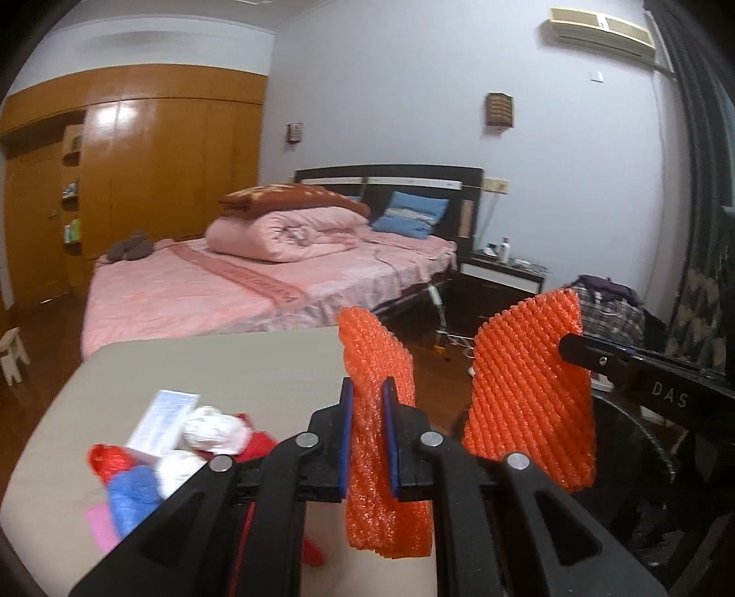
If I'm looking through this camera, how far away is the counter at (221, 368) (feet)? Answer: 1.2
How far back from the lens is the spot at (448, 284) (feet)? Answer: 5.3
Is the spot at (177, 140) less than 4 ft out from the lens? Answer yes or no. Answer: No
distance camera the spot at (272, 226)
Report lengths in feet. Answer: 3.6
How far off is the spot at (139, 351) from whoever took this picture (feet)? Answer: 1.2
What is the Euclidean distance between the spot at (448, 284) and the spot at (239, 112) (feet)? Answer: 10.5
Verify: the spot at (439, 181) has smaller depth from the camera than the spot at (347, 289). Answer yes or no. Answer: No
